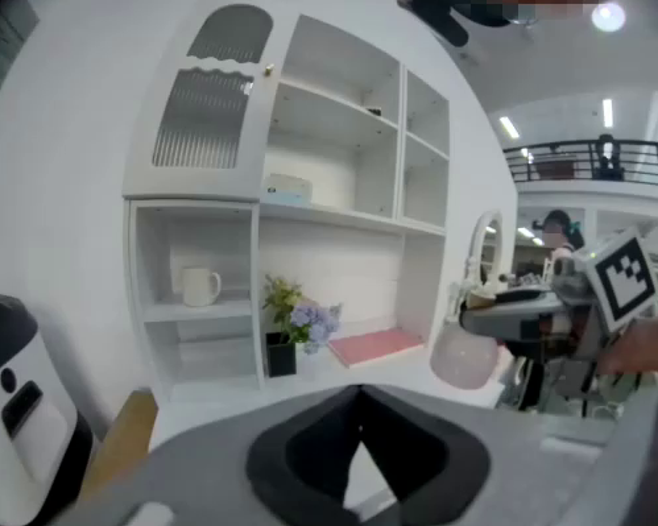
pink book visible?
yes

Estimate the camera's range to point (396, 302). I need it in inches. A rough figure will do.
42 inches

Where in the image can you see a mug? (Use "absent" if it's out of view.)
(197, 286)

